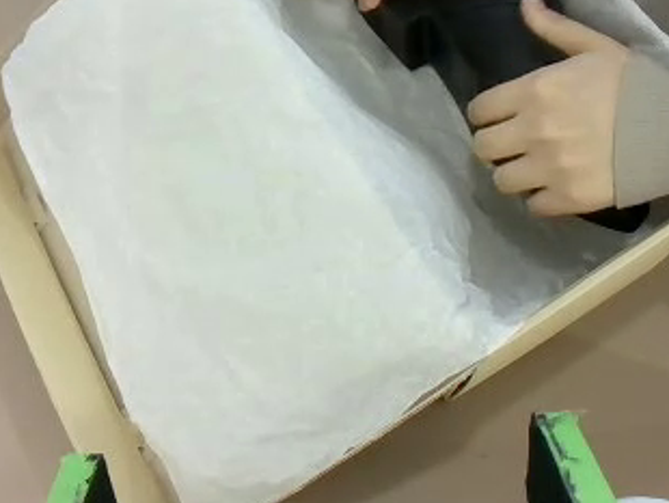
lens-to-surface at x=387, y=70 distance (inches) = 20.1
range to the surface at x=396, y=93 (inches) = 19.8
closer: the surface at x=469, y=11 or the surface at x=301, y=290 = surface at x=301, y=290
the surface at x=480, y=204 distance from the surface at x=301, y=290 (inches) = 6.7
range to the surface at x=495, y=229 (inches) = 18.5
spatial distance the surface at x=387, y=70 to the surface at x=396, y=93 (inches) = 0.8
